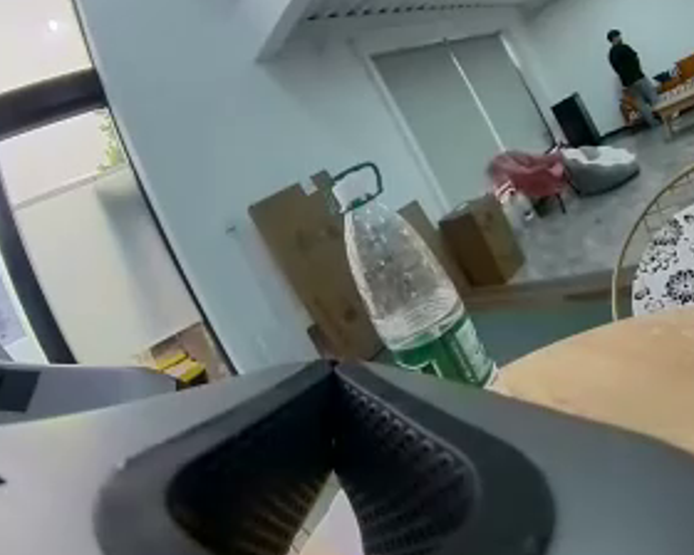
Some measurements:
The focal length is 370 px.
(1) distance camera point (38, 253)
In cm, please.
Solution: 200.9cm from the camera.
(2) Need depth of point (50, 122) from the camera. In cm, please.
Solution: 202.2cm from the camera.
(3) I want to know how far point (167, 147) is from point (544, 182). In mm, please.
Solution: Approximately 3532mm.
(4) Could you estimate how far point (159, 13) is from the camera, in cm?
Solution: 210.9cm.
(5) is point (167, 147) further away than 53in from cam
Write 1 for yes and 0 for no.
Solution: 1
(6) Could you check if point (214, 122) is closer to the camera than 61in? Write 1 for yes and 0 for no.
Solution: 0
